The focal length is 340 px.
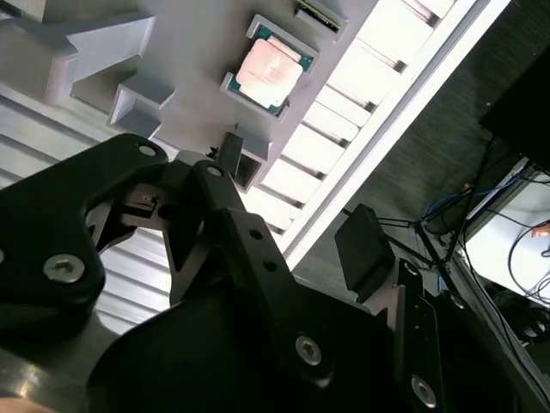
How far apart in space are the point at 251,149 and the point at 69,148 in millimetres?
186

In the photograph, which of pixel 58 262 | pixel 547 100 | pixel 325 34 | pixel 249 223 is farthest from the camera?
pixel 547 100

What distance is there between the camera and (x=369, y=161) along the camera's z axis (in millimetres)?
329

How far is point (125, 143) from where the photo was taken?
0.331ft

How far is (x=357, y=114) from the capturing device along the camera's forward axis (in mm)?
305

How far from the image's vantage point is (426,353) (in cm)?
7.8

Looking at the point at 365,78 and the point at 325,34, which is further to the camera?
the point at 365,78

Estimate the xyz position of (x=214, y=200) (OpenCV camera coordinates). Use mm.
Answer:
(-17, -1, 97)

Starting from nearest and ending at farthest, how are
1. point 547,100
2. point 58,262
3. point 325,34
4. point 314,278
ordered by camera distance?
1. point 58,262
2. point 325,34
3. point 547,100
4. point 314,278

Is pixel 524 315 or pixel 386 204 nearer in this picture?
pixel 386 204

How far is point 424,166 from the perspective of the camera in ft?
4.114

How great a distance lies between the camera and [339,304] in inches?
3.45

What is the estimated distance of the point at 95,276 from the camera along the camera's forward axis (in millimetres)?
62

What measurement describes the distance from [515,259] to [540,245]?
99 millimetres

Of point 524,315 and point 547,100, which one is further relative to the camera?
point 524,315

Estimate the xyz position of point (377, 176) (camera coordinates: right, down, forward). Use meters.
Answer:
(0.392, -0.105, 1.284)

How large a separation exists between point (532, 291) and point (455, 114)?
2.783ft

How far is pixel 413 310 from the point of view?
3.54 inches

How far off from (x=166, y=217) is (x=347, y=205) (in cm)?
129.5

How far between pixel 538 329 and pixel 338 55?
77.83 inches

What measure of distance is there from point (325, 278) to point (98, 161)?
156.8 cm

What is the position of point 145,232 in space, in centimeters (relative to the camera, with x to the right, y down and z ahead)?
(-14.4, 3.1, 38.2)

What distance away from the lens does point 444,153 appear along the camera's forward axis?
4.009 feet
